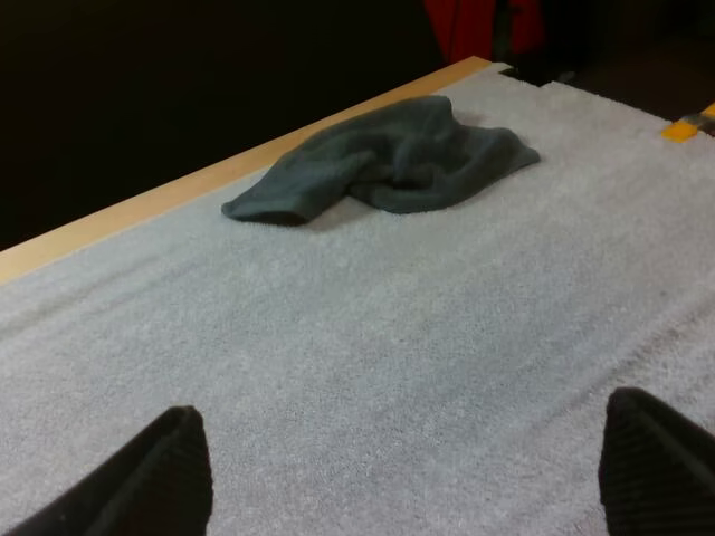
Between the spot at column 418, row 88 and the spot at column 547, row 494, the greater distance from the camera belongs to the spot at column 418, row 88.
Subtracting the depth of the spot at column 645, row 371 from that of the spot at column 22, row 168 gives 32.8 centimetres.
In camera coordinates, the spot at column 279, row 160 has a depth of 72.6 centimetres.
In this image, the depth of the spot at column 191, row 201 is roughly 70.8 centimetres.
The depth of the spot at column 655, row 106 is 77.0 centimetres.
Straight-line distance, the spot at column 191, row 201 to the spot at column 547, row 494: 46.7 centimetres.
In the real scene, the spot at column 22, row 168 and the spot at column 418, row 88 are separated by 48.7 centimetres, point to point.
